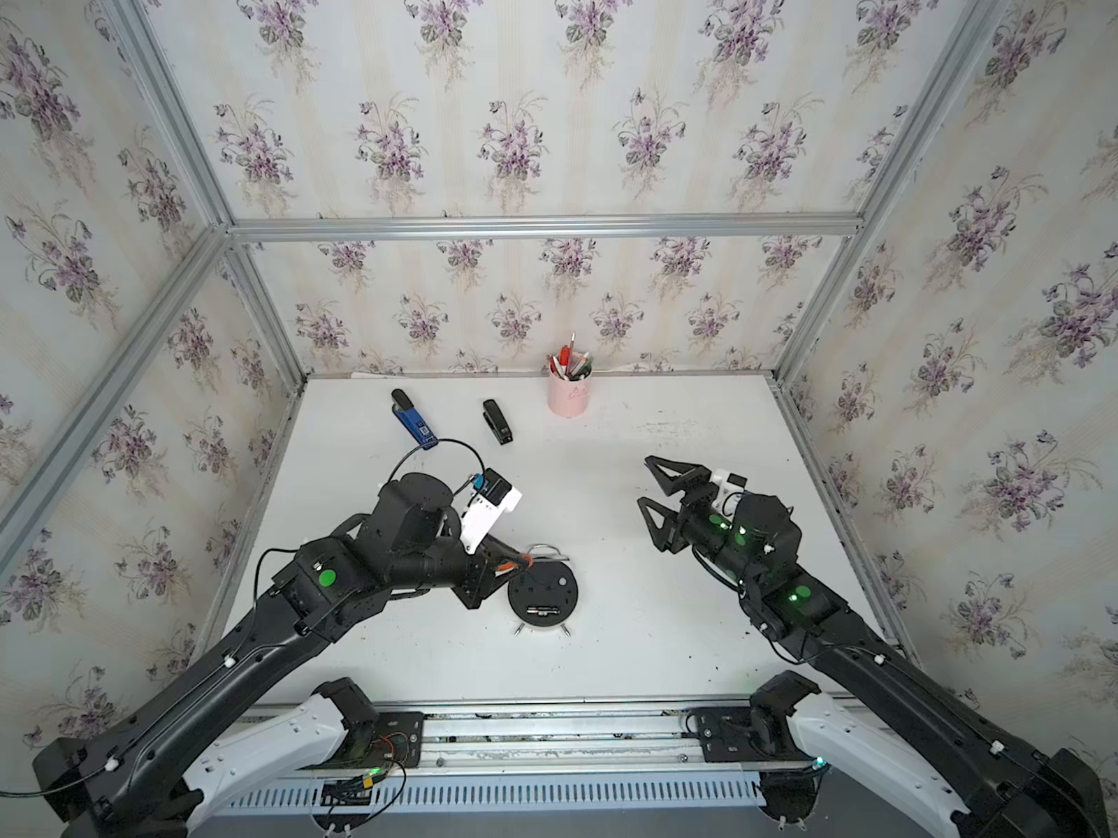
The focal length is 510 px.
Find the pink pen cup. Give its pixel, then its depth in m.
(569, 388), 1.085 m
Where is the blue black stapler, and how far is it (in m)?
(411, 418), 1.101 m
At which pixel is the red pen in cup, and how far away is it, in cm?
(565, 351), 109.1 cm
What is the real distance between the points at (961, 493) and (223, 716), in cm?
101.2
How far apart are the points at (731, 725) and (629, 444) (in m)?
0.552
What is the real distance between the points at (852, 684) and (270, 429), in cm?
113.6
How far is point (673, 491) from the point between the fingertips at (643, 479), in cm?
9.1
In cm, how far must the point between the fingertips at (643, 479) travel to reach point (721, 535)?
14.6
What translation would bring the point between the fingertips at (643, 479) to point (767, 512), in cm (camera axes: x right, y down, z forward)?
9.8, 1.8, -18.3
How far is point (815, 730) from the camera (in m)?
0.604
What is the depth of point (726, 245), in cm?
103.4
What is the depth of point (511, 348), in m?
1.211
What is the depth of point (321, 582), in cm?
45.6
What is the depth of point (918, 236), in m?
0.852
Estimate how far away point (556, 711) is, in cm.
78.5
